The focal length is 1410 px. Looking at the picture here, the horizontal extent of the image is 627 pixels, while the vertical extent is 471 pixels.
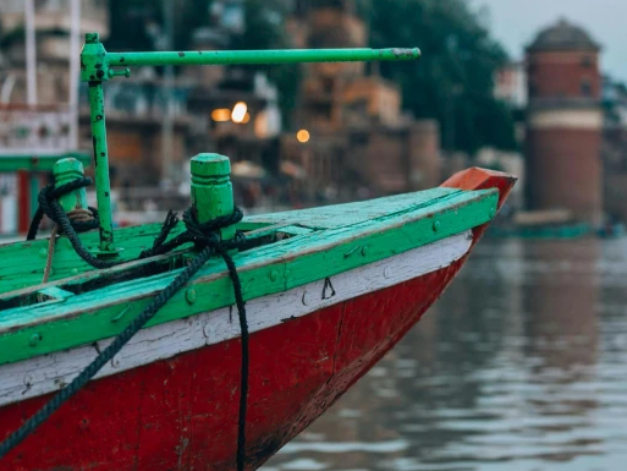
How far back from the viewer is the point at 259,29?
195 feet

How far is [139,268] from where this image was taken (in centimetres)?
584

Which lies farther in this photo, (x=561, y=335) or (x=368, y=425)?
(x=561, y=335)

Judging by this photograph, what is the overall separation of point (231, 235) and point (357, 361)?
3.43 feet

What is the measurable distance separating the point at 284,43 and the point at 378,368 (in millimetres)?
44178

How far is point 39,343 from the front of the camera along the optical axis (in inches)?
197

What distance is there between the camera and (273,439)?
6.32 metres

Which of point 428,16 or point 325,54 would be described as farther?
point 428,16

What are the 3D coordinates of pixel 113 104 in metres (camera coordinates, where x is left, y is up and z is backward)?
(7.57, 4.94, -53.13)

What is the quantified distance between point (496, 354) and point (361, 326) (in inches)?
539

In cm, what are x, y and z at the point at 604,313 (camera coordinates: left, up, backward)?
(-563, -151, -2746)

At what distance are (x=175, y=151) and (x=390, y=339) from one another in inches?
1812

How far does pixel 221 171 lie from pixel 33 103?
15.7m

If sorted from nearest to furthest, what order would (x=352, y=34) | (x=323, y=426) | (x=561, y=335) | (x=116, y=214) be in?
1. (x=323, y=426)
2. (x=561, y=335)
3. (x=116, y=214)
4. (x=352, y=34)

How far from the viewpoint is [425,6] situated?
7994 centimetres

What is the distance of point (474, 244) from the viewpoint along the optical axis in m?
6.77

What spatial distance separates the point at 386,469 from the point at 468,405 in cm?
367

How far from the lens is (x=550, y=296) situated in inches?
1291

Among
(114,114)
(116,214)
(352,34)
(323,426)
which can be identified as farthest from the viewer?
(352,34)

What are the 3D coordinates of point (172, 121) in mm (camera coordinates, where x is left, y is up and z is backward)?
(5028, 4067, -50350)

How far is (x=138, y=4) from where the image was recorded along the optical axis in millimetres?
54989

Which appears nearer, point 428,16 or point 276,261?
point 276,261

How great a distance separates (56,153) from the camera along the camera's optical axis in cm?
1964
